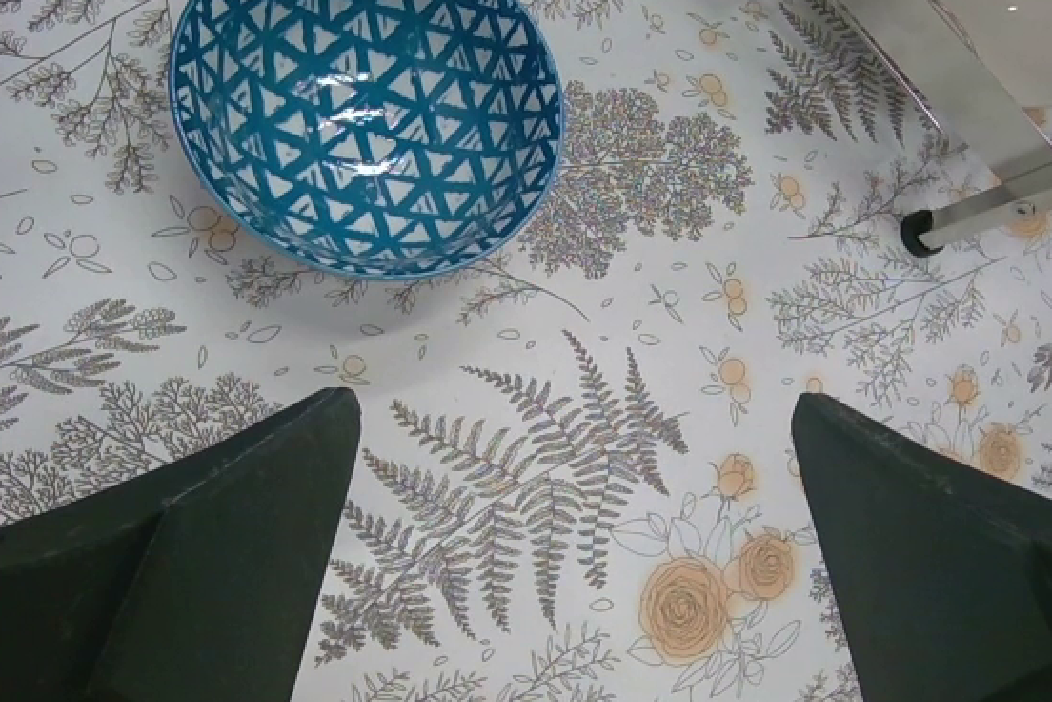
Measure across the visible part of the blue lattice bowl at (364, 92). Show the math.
Actual size ≈ 11.6 cm
Opposite edges: (172, 99), (561, 99)
Size in pixels = 561 - 172 = 389 px
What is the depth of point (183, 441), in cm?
24.4
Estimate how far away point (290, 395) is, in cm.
25.7
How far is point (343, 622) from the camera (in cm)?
25.1
